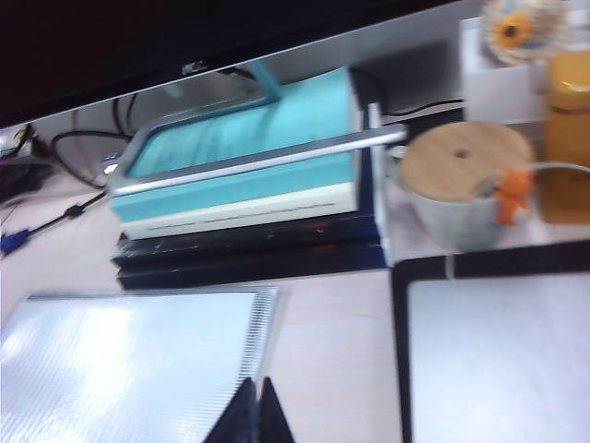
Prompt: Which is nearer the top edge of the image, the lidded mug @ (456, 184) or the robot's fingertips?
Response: the lidded mug @ (456, 184)

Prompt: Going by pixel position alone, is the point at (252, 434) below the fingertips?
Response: yes

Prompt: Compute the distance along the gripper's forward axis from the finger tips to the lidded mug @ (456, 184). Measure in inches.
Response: 9.4 in

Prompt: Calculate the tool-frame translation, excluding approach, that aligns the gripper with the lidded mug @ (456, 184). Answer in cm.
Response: 12.8 cm right; 6.8 cm down

